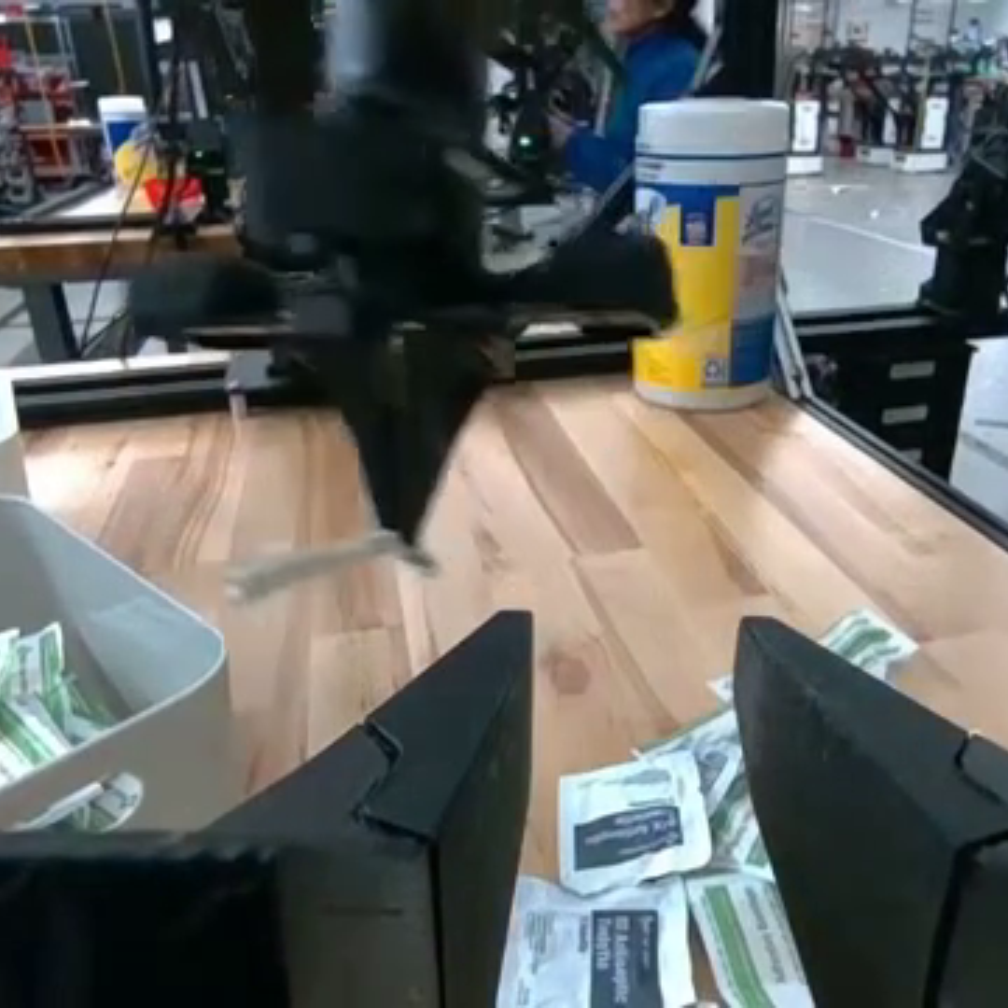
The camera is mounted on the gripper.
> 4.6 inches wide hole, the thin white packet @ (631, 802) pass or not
yes
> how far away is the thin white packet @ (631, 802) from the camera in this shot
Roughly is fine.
31 centimetres
